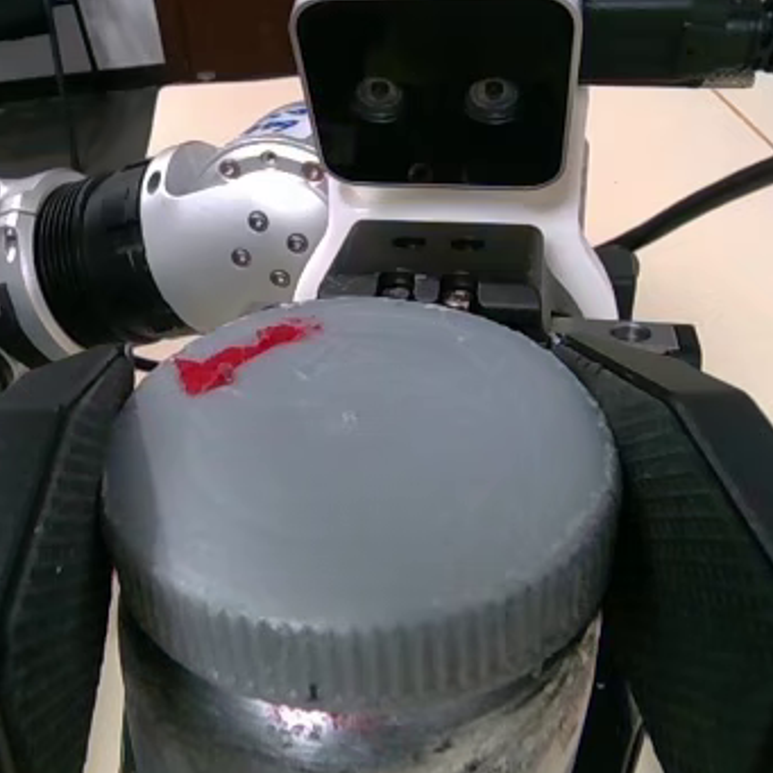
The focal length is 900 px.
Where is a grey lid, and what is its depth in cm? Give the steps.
Position in the image: (361, 440)
Endpoints: (105, 504), (615, 504)
Size in the image = 615 - 105 = 510 px
Actual size: about 4.3 cm
Distance = focal length * actual size / size in the image = 900 * 4.3 / 510 = 7.6 cm
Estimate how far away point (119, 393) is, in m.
0.091
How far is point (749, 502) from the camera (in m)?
0.064
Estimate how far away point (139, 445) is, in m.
0.083
